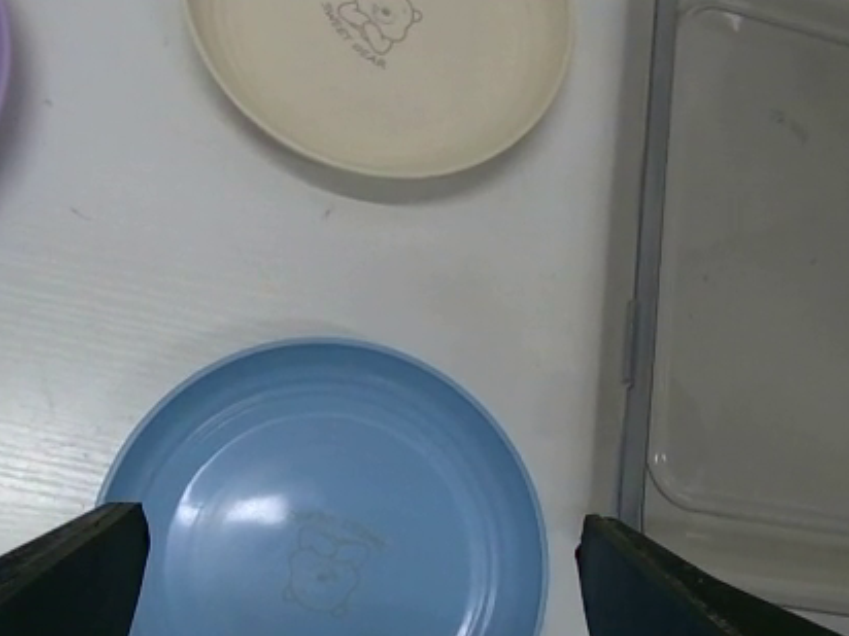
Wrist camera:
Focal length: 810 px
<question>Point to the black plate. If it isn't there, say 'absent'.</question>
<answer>absent</answer>
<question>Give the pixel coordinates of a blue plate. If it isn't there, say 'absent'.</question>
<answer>(324, 577)</answer>
